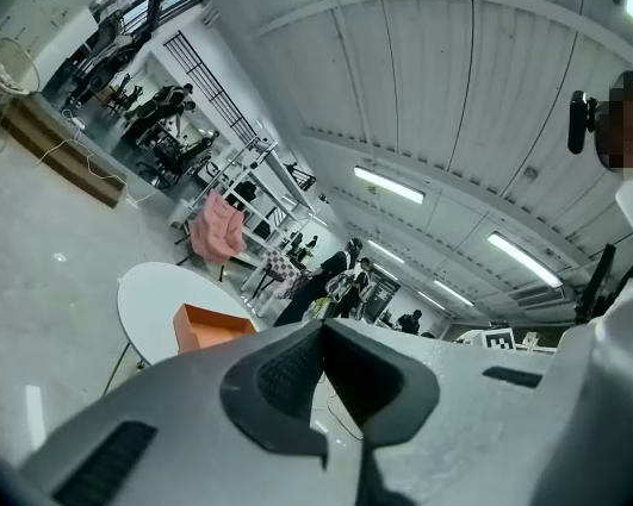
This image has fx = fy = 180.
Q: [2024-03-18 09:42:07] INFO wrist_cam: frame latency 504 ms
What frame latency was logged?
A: 504 ms
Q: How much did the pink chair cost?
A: Can't tell from the photo.
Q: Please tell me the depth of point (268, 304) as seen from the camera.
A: 7.5 ft
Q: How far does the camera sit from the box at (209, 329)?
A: 1.6 ft
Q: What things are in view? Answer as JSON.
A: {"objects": ["gripper", "round table", "open box", "armchair", "people", "ceiling lights", "cable", "wheelchair"]}
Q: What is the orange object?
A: It is an open box or tray.
